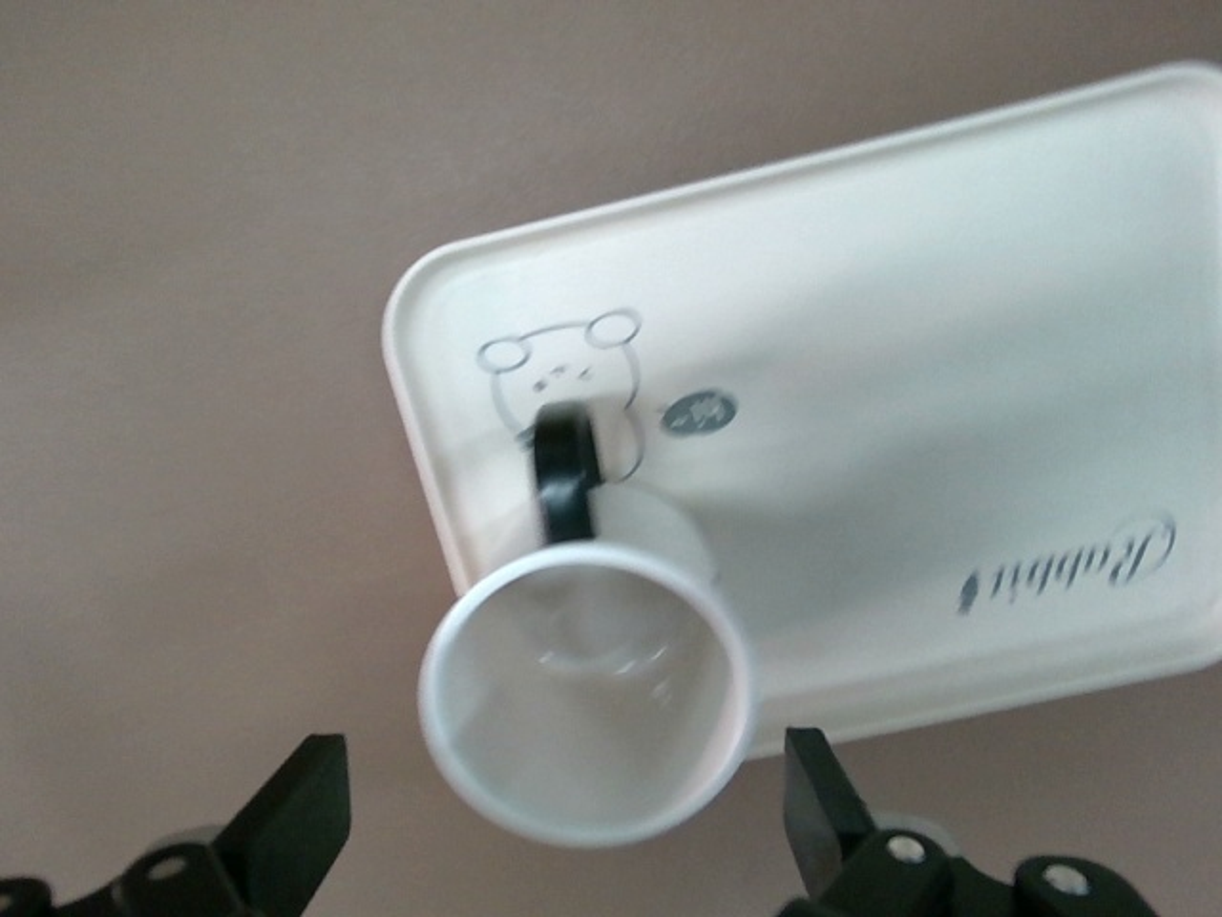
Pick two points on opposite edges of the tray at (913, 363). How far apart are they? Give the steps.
True size ≈ 22.9 cm
Opposite edges: (790, 162), (929, 723)
Size in the image = √((929 − 790)² + (723 − 162)²) = 578 px
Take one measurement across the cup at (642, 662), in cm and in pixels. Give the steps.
True size ≈ 8.8 cm
Opposite edges: (475, 583), (753, 715)
Size in the image = √((753 − 475)² + (715 − 583)²) = 308 px
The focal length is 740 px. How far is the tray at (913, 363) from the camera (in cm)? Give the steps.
Distance from the camera = focal length × true size ÷ size in the image = 740 × 22.9 ÷ 578 = 29.3 cm
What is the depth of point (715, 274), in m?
0.264
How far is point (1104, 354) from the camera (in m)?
0.271
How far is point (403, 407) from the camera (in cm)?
27.3
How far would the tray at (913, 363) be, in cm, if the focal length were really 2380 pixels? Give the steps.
Distance from the camera = focal length × true size ÷ size in the image = 2380 × 22.9 ÷ 578 = 94.3 cm
